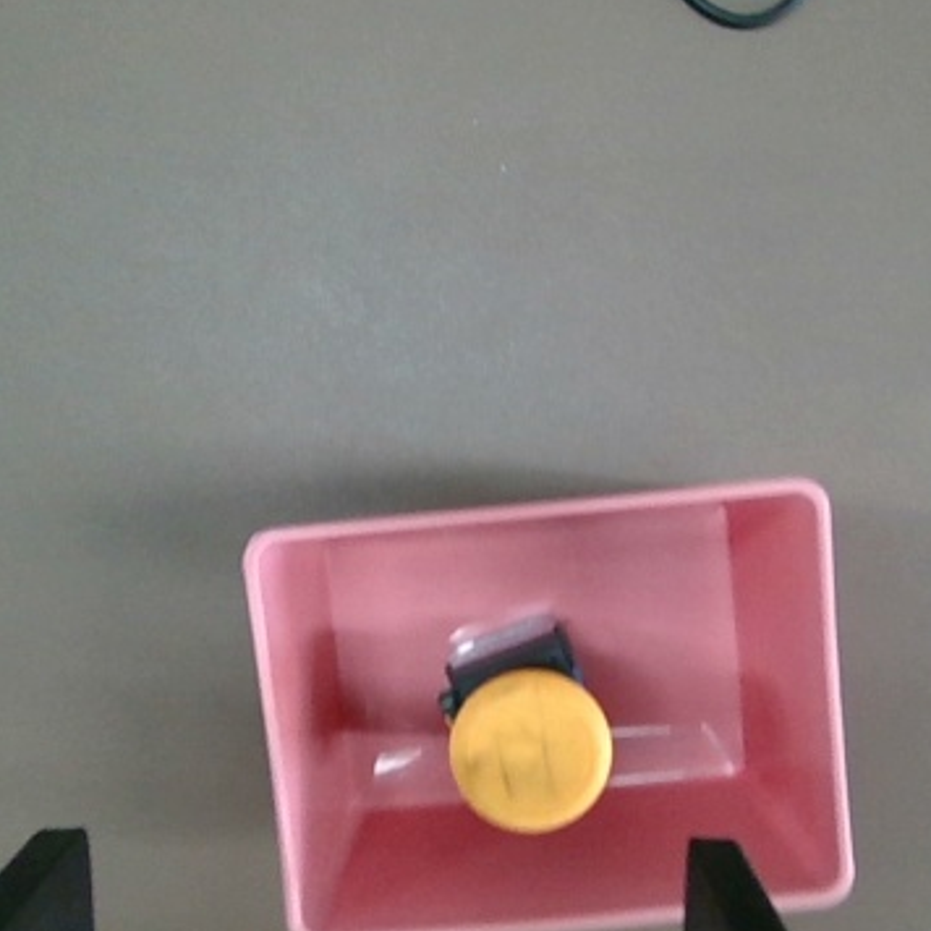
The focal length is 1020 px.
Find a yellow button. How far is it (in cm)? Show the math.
Pixel: (529, 736)
Edge pixels: (530, 668), (530, 832)
Size in pixels = 832 − 668 = 164 px
Physical size ≈ 3.9 cm
Depth = focal length × physical size / size in pixels = 1020 × 3.9 / 164 = 24.3 cm
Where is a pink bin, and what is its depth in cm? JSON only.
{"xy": [694, 594], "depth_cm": 31.7}
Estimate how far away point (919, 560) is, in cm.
31.9
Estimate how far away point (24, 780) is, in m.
0.33
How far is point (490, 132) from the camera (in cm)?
30.8
